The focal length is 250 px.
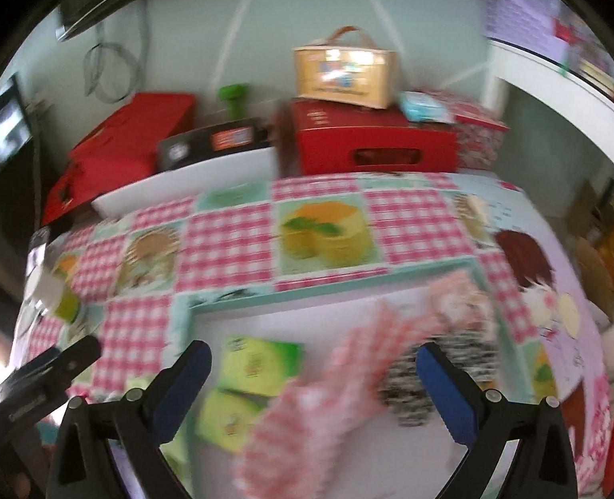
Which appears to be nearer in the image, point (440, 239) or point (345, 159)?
point (440, 239)

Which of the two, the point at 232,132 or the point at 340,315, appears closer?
the point at 340,315

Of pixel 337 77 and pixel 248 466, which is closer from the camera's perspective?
pixel 248 466

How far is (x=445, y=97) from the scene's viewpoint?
477mm

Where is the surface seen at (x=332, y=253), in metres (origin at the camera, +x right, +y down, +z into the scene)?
(0.028, 0.004, 0.270)

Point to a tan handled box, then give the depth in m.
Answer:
[342, 76], 0.415 m

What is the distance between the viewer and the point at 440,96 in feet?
1.556

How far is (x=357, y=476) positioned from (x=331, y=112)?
56.2 centimetres

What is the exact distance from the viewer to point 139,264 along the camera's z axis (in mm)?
285

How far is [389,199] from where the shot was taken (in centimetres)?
32.0

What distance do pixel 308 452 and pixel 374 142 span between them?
45.7 centimetres

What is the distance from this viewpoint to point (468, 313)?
18.1 centimetres

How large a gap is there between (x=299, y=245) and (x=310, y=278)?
45 mm

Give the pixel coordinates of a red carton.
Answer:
(370, 140)

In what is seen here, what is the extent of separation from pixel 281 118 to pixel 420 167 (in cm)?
32.3

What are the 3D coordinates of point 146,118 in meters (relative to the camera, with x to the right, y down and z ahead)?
(-0.356, -0.301, 0.401)

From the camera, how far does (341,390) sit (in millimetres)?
137

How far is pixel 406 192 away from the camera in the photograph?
0.328 metres

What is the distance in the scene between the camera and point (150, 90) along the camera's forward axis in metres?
0.467
